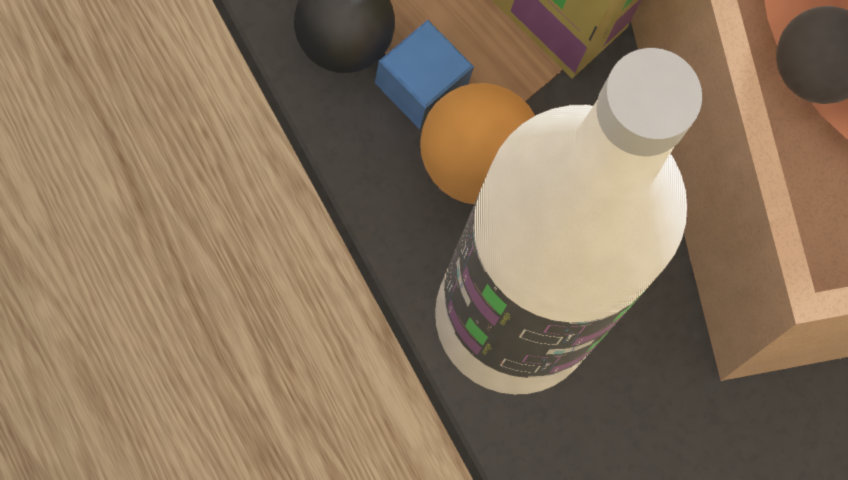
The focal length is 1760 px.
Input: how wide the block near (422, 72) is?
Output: 0.040 m.
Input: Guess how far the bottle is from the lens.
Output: 0.616 m.
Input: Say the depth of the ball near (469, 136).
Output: 0.794 m.
